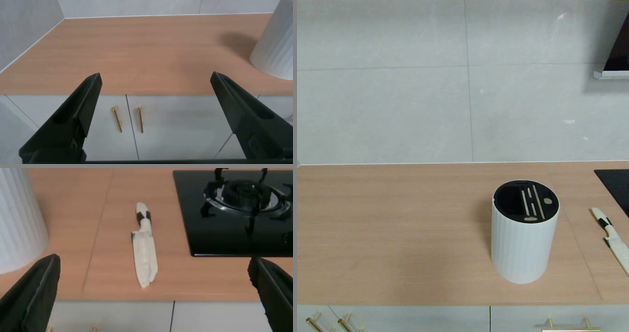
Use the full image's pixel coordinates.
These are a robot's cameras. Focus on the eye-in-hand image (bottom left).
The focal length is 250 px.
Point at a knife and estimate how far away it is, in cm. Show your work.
Position in the image: (145, 253)
Opposite edges: (132, 246), (154, 243)
Size in pixels = √((154 − 132)² + (246 − 243)²) = 22 px
Physical size ≈ 4.4 cm
Depth = focal length × physical size ÷ size in pixels = 250 × 4.4 ÷ 22 = 50.0 cm
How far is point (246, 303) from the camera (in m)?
0.450
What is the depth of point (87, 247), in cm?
50.6
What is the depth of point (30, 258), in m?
0.460
